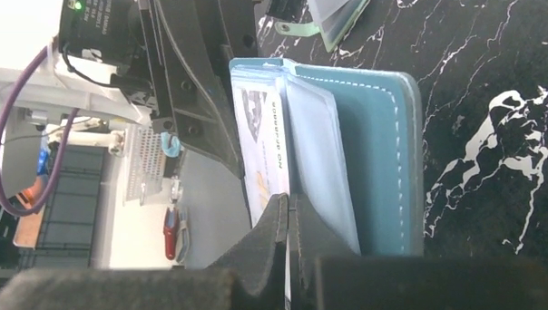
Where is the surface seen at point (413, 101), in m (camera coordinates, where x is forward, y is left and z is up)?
(0.113, -0.041, 0.016)

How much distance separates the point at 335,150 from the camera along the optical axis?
12.3cm

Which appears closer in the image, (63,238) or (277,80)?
(277,80)

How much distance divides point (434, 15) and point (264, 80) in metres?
0.19

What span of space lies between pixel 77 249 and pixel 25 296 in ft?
8.87

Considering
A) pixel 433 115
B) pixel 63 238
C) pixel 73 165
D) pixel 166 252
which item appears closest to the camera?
pixel 433 115

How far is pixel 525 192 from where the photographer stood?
8.00 inches

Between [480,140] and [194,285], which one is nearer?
[194,285]

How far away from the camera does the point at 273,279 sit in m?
0.07

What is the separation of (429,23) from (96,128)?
146.5cm

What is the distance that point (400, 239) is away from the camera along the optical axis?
0.12m

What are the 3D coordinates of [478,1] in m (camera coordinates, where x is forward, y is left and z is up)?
(0.246, -0.133, 0.100)

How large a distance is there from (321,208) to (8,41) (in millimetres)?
377

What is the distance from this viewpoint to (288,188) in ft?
0.48

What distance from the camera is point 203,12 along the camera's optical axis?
23.7 centimetres

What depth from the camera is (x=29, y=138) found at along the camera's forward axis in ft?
3.59

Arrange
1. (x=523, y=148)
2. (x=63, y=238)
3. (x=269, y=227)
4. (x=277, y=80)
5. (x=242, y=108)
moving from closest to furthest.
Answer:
1. (x=269, y=227)
2. (x=277, y=80)
3. (x=242, y=108)
4. (x=523, y=148)
5. (x=63, y=238)

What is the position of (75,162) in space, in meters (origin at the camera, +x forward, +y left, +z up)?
(2.793, 1.369, -0.053)

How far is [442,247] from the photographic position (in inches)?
9.86

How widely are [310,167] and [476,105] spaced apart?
157 mm

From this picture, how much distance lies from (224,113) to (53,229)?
8.623ft

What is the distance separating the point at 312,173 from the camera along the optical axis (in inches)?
5.36

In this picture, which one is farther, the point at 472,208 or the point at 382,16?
the point at 382,16
